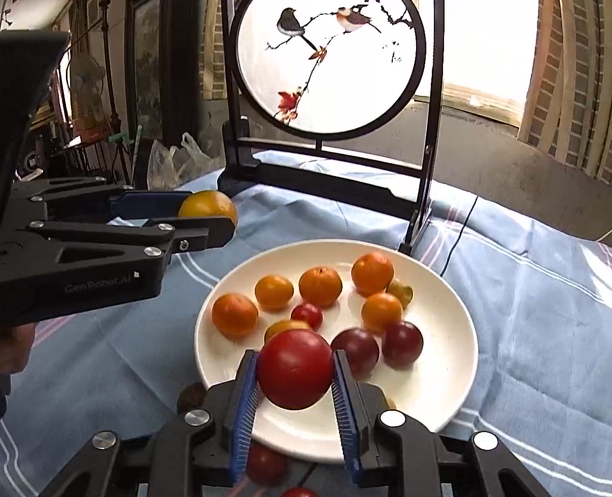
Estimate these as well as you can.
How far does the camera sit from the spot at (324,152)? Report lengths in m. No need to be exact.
Its depth is about 0.46 meters.
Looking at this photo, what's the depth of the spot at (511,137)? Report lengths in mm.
Maybe 812 millimeters.
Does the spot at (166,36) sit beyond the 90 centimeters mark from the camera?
yes
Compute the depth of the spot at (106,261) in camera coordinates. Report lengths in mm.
Approximately 91 millimeters.
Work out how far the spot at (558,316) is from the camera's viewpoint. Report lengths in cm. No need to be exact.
Looks like 30 centimeters.
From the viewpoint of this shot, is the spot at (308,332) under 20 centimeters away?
yes
